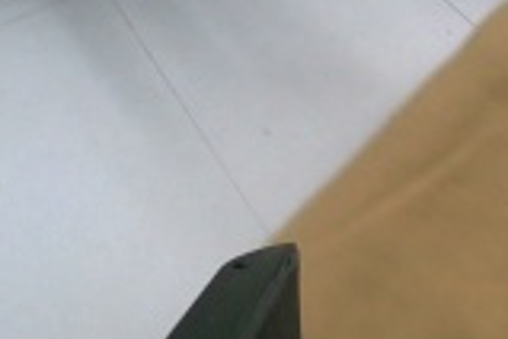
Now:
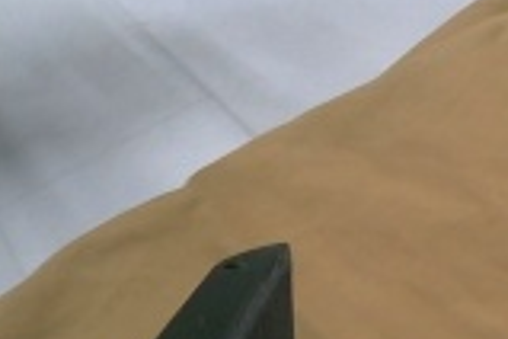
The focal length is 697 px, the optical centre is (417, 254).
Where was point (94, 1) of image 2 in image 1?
out of view
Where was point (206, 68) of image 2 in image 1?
out of view
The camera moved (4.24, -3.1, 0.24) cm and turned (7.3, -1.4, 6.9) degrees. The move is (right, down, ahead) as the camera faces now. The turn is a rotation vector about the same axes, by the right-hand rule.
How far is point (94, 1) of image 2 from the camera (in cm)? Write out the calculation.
In image 1: out of view, so can't triangulate
Depth by eye ~ 35.0 cm
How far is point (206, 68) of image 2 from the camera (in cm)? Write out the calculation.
In image 1: out of view, so can't triangulate
Depth by eye ~ 29.7 cm
